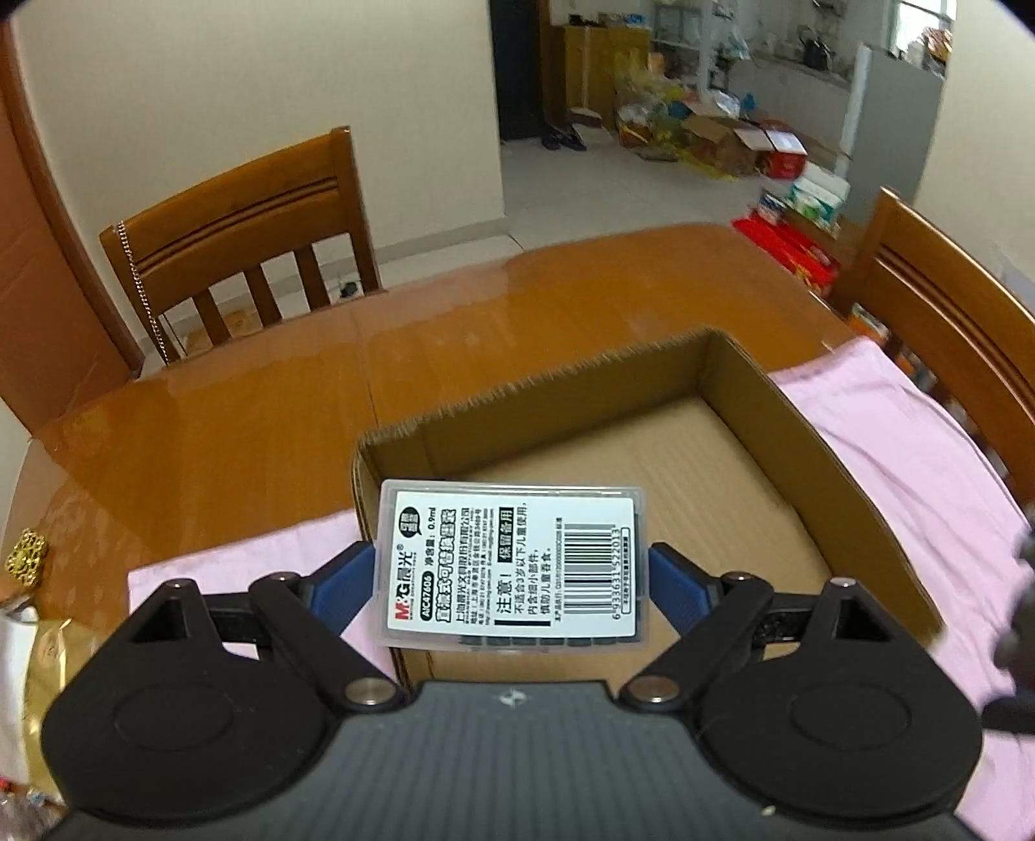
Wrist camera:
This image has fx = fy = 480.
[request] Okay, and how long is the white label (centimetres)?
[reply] It's about 7.3cm long.
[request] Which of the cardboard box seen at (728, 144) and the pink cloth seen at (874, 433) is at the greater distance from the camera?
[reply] The cardboard box sits farther back.
